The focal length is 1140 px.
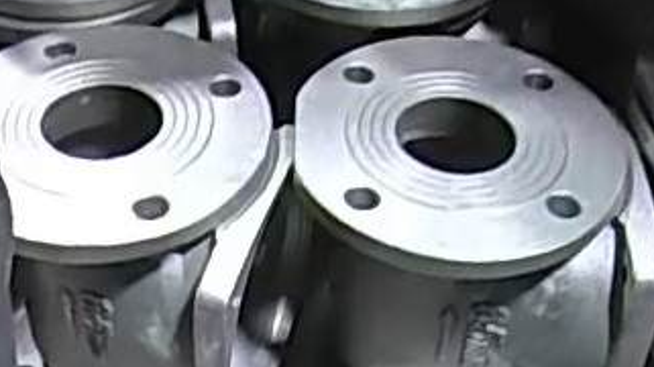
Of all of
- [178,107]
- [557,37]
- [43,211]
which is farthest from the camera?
[557,37]

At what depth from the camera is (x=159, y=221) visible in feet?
1.845

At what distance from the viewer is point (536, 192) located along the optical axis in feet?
1.883

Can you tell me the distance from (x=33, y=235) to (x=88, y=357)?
0.408 ft

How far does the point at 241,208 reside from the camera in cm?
57.5

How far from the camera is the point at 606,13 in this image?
724 mm

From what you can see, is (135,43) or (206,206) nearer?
(206,206)

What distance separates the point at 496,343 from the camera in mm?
619

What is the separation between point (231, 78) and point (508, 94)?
0.501 ft

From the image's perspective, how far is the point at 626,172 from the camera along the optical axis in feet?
1.987

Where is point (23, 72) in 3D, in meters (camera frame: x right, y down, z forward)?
(-0.167, -0.061, 0.626)

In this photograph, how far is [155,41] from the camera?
25.53 inches

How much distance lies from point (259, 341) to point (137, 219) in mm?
172

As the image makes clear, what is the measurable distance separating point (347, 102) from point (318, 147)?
0.039 metres

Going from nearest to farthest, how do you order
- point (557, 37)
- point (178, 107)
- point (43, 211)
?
point (43, 211) → point (178, 107) → point (557, 37)

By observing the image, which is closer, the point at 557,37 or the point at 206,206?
the point at 206,206

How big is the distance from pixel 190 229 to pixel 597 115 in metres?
0.230

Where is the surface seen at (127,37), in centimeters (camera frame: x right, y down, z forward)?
(-11.5, -8.4, 65.5)

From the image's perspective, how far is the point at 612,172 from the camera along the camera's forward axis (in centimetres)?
59.3

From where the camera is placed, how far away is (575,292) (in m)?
0.588

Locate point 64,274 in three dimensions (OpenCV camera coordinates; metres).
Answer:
(-0.140, 0.048, 0.608)

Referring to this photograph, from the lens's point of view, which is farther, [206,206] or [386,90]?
[386,90]

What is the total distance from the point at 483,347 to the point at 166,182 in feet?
0.640
